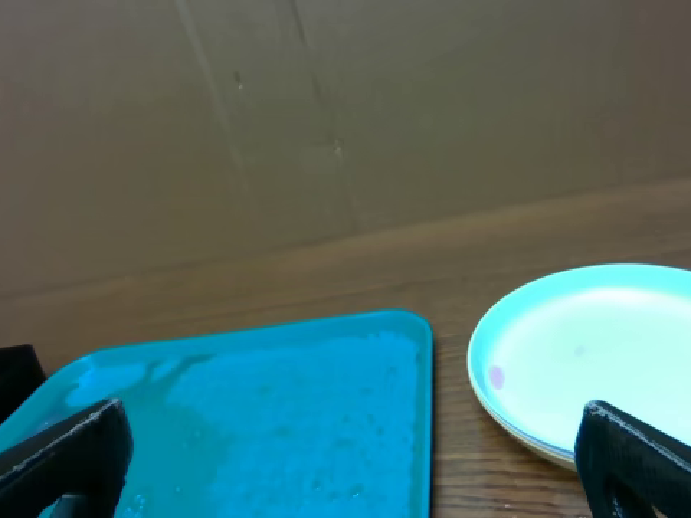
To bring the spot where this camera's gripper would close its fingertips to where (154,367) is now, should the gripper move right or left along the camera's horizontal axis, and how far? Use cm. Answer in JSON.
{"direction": "left", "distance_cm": 20.1}

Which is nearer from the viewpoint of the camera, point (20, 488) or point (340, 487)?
point (20, 488)

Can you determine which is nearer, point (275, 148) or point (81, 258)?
point (275, 148)

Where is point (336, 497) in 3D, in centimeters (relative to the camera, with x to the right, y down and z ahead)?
(-0.6, 14.9, 29.1)

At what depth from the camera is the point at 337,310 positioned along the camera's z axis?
49.3cm

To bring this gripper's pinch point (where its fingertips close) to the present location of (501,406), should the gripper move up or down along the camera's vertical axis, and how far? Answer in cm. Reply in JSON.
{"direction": "down", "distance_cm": 6.3}

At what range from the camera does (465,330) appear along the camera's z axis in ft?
1.320

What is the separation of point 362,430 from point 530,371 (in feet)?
0.412

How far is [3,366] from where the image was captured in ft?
1.798

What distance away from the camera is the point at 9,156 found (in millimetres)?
719

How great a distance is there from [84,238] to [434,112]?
23.14 inches

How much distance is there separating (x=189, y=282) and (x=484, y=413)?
0.485 m

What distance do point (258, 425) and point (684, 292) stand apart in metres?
0.331

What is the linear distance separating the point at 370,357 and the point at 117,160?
511 millimetres

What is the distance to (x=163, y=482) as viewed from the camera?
343 millimetres

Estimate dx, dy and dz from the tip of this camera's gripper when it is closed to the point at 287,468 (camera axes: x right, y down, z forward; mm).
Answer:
(-41, 110, 228)

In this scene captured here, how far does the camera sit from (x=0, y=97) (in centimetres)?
67.6

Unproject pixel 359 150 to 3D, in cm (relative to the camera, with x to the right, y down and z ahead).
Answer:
(1.8, -14.2, 61.2)

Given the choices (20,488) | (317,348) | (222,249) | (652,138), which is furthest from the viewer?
(222,249)

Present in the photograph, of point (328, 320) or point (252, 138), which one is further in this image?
point (252, 138)

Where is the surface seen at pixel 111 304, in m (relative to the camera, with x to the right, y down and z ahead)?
(-0.342, 0.066, 0.686)

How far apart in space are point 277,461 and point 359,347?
12.5cm

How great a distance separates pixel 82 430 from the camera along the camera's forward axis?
8.0cm

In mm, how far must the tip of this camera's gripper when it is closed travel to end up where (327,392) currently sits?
295

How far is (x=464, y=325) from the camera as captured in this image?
0.407m

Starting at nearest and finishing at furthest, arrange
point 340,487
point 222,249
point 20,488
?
point 20,488 < point 340,487 < point 222,249

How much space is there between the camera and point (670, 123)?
52.8 cm
